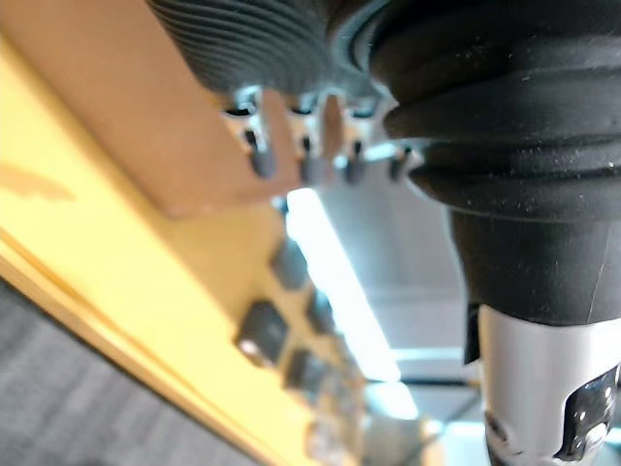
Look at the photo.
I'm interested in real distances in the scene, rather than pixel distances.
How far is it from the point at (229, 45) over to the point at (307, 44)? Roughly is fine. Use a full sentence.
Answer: As the crow flies, the point at (229, 45) to the point at (307, 44) is 3cm.
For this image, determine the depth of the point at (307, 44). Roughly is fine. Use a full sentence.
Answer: The depth of the point at (307, 44) is 8cm.
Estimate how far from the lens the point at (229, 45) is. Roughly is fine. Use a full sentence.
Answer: Looking through the camera, the point at (229, 45) is about 9cm away.
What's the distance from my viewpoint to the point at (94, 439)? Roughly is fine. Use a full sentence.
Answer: The point at (94, 439) lies at roughly 50cm from the camera.
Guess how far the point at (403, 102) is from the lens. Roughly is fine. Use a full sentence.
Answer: The depth of the point at (403, 102) is 7cm.
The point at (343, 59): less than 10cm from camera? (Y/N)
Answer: Y
